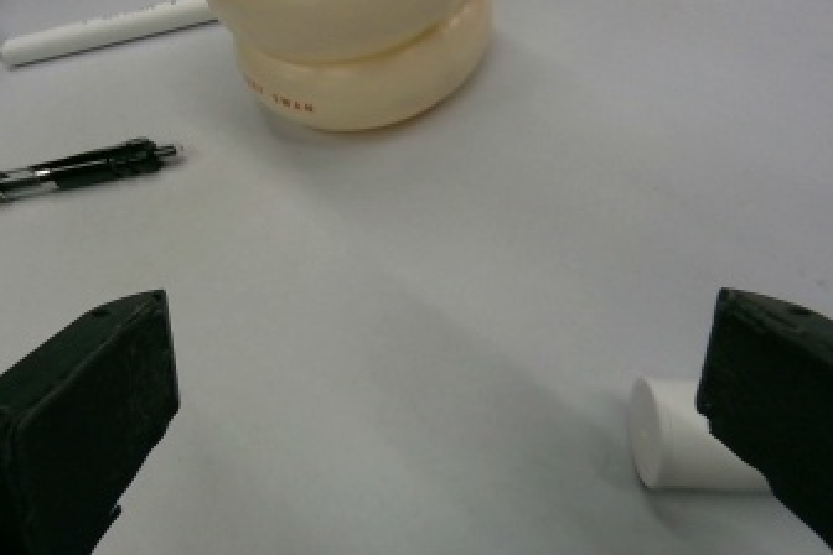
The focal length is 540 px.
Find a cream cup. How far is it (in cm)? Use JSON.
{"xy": [358, 40], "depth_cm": 16.8}
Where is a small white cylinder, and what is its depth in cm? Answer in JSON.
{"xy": [685, 449], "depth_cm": 11.3}
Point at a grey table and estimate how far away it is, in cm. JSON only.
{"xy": [457, 296], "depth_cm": 16.5}
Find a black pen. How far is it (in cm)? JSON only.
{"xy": [23, 182], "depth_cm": 21.8}
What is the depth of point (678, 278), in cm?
15.6
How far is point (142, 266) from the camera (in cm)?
19.3
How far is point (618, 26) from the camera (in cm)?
21.7
